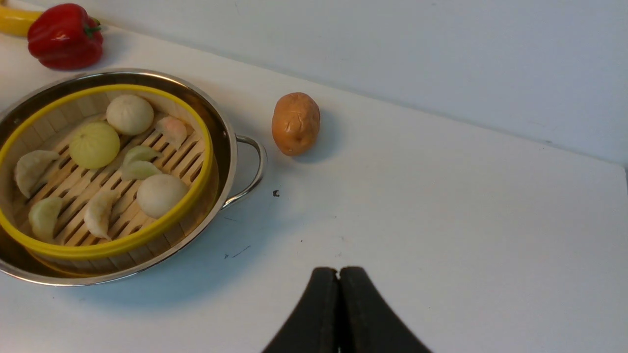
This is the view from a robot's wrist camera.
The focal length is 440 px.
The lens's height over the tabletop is 480 millimeters.
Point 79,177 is 45 millimeters above the tabletop.
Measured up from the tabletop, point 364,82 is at 19 millimeters.
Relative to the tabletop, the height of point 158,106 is 59 millimeters.
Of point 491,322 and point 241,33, point 241,33 is higher.
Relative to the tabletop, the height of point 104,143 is 68 millimeters.
